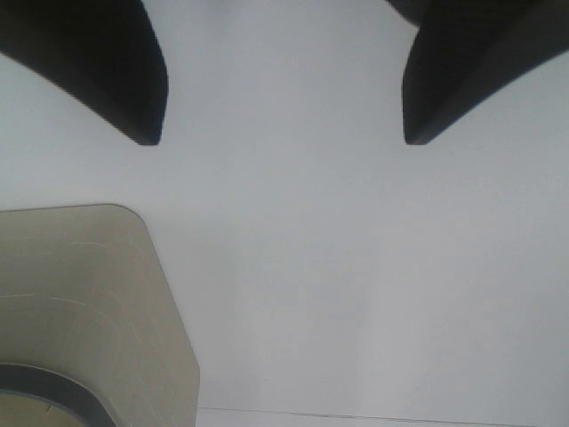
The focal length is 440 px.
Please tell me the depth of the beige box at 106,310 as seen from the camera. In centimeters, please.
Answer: 34.0 centimetres
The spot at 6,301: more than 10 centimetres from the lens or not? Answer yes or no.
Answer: Yes
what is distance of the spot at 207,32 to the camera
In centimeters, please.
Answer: 33.4 centimetres
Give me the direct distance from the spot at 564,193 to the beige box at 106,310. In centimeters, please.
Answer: 42.1 centimetres
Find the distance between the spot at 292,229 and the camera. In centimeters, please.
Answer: 45.5 centimetres
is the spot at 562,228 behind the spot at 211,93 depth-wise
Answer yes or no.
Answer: Yes
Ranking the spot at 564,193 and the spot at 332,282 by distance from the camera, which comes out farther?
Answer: The spot at 332,282
